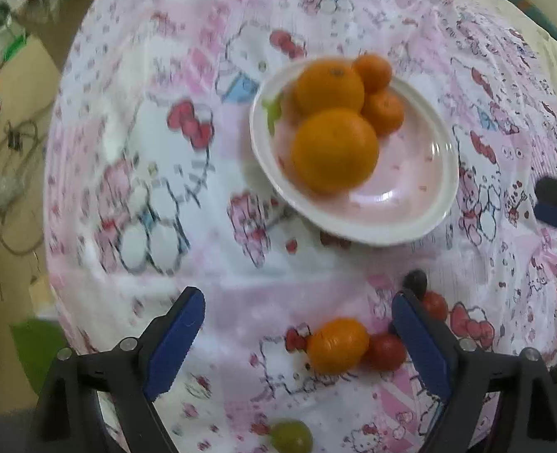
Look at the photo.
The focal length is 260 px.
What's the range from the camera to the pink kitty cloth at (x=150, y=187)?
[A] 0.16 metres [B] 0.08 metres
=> [A] 0.16 metres
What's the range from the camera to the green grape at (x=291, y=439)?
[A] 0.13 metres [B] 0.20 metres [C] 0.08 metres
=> [A] 0.13 metres
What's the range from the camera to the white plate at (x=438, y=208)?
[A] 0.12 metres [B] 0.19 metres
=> [B] 0.19 metres
